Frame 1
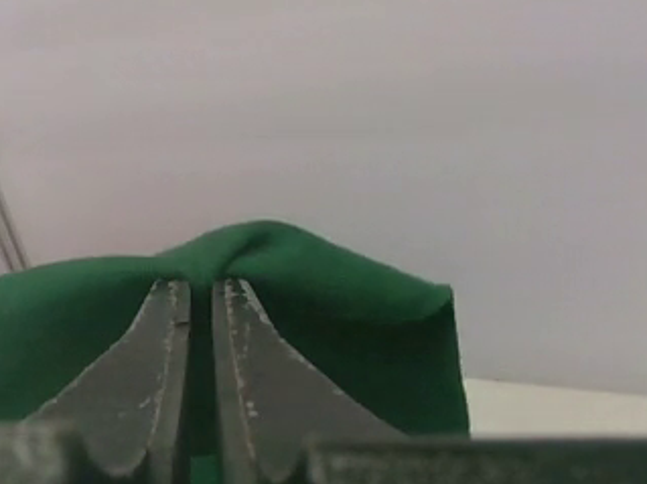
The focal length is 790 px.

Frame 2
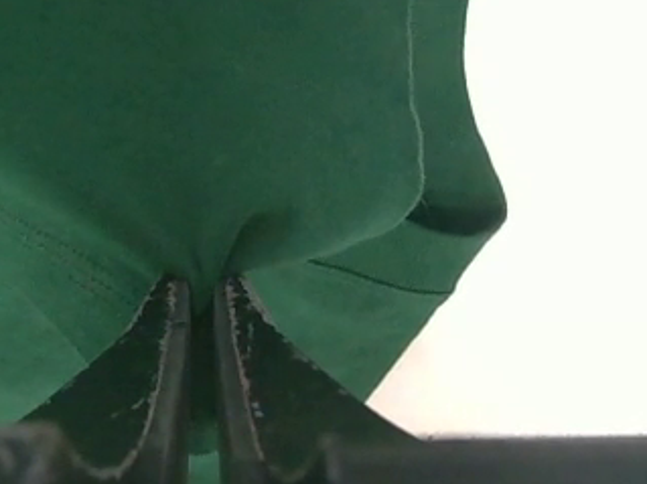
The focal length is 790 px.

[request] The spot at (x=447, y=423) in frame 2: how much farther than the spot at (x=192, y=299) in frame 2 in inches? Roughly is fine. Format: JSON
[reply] {"value_in": 7}
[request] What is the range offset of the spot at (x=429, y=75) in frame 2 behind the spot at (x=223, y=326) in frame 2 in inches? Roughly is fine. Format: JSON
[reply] {"value_in": 4}
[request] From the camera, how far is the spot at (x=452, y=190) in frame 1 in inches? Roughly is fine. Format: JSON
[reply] {"value_in": 38}
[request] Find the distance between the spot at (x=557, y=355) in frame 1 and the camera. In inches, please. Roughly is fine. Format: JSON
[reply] {"value_in": 40}
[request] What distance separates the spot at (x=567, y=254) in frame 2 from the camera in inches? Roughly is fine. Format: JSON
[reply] {"value_in": 11}
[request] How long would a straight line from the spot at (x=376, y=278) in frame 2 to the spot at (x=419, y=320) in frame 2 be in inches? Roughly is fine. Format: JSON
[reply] {"value_in": 1}
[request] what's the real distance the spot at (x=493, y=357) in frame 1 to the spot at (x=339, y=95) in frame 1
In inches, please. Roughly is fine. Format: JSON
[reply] {"value_in": 15}
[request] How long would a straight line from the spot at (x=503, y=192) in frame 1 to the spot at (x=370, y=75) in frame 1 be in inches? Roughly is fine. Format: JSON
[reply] {"value_in": 8}
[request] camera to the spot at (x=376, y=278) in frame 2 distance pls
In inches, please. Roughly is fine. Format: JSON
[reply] {"value_in": 10}
